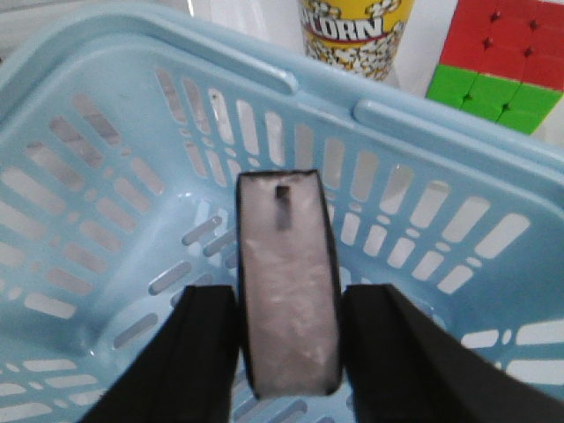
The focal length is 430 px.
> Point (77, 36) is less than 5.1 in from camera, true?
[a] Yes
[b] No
[b]
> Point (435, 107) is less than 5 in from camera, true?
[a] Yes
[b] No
[b]
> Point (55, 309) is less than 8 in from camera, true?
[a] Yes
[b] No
[b]
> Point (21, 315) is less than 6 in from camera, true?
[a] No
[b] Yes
[a]
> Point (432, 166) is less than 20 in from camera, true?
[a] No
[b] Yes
[b]
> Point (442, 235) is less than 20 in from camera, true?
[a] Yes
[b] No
[a]
